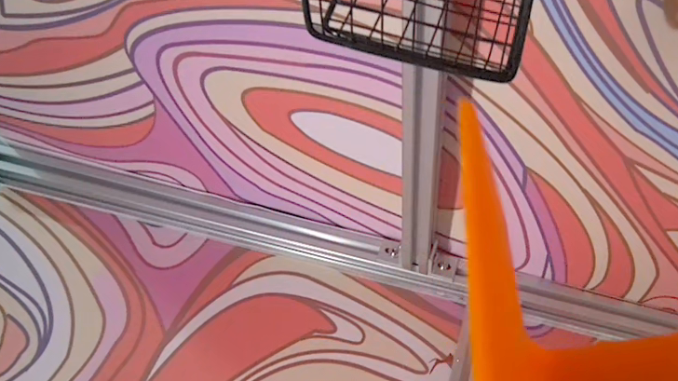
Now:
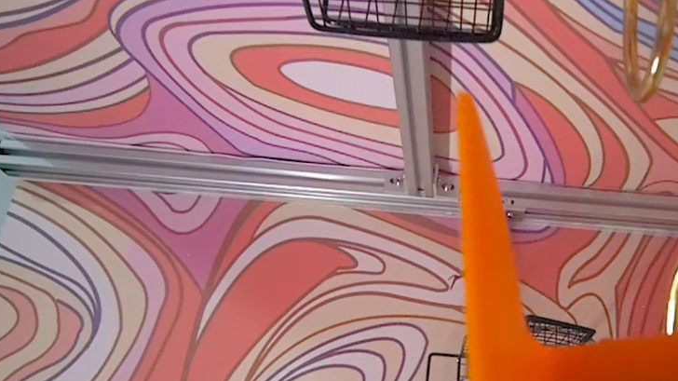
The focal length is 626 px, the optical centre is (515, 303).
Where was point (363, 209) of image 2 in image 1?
[352, 274]
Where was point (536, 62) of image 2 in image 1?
[551, 150]
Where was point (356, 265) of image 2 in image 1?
[334, 331]
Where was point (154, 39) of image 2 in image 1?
[167, 65]
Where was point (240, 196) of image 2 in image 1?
[227, 240]
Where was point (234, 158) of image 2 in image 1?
[228, 201]
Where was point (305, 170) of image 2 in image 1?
[299, 225]
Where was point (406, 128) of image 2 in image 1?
[409, 194]
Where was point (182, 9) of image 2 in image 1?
[200, 39]
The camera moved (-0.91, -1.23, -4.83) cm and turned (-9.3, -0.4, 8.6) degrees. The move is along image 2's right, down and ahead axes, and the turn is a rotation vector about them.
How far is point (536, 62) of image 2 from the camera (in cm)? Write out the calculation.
Match in image 1: (551, 150)
Lens distortion: small, but non-square pixels can throw off triangulation
Estimated depth ≈ 59.4 cm
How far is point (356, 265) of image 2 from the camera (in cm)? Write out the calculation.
Match in image 1: (334, 331)
Lens distortion: small
Corrected for the turn = (334, 331) rotated by (9.3, 0.4, -8.6) degrees = (337, 256)
Disparity in x = 337 − 356 = -19 px
Pixels from centre = 337 − 515 = -178 px
Depth = (focal length × move right − pixels from centre × move ahead) / disparity = (626 × (-0.91) − (-178) × (-4.83)) / (-19) = (-569.66 − 859.74) / (-19) = -1429.4 / (-19) = 75.2 cm
